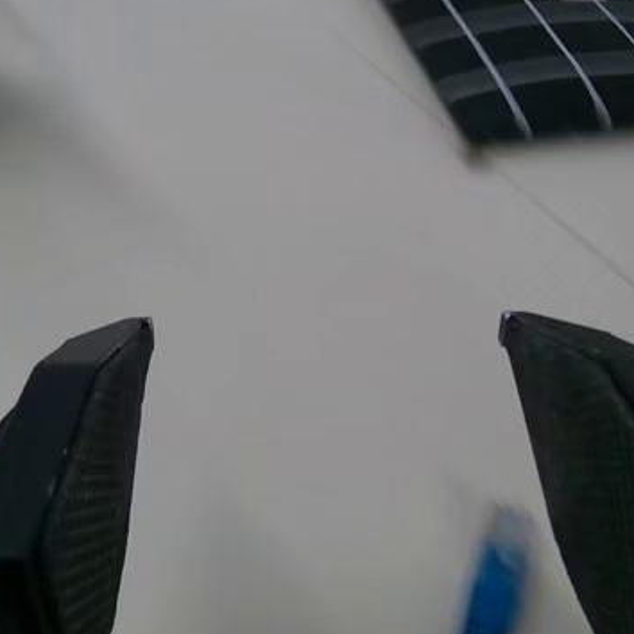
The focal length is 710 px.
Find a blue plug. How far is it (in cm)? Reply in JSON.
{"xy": [495, 606], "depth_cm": 16.2}
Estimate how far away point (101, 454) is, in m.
0.07
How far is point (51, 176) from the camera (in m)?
0.25
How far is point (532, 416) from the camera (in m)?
0.09
